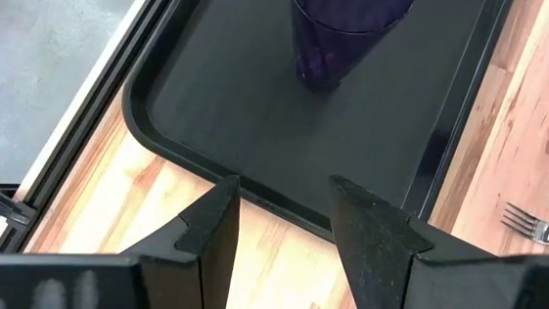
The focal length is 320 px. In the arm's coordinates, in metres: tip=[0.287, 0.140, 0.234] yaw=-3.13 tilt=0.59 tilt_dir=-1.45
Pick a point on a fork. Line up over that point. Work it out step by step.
Fork: pixel (523, 222)
Spot straight below the gripper: (286, 205)
Offset right in the image: about 0.250 m
Offset up in the image: about -0.019 m
Image right, in the arm's axes = (cos(yaw), sin(yaw)) = (cos(-3.13), sin(-3.13)) = (-1.000, -0.012)
Image up, in the arm's axes = (-sin(yaw), cos(yaw)) = (0.012, -1.000)
Move = offset right * image right + offset up * image up = 0.250 * (-1.000, -0.012) + (-0.019) * (0.012, -1.000) = (-0.250, 0.016) m
Goal = tip + move = (0.287, 0.140) + (-0.250, 0.016) = (0.037, 0.156) m
Length of the move = sqrt((-0.250)^2 + 0.016^2) = 0.251 m
Lined up before moving (within 0.02 m)? 0.251 >= 0.02, so no
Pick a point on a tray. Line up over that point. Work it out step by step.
Tray: pixel (222, 112)
Spot straight below the gripper: (286, 205)
Offset right in the image: about -0.071 m
Offset up in the image: about 0.107 m
Image right, in the arm's axes = (cos(yaw), sin(yaw)) = (cos(-3.13), sin(-3.13)) = (-1.000, -0.012)
Image up, in the arm's axes = (-sin(yaw), cos(yaw)) = (0.012, -1.000)
Move = offset right * image right + offset up * image up = -0.071 * (-1.000, -0.012) + 0.107 * (0.012, -1.000) = (0.072, -0.106) m
Goal = tip + move = (0.287, 0.140) + (0.072, -0.106) = (0.359, 0.034) m
Length of the move = sqrt(0.072^2 + (-0.106)^2) = 0.128 m
Lined up before moving (within 0.02 m)? 0.128 >= 0.02, so no
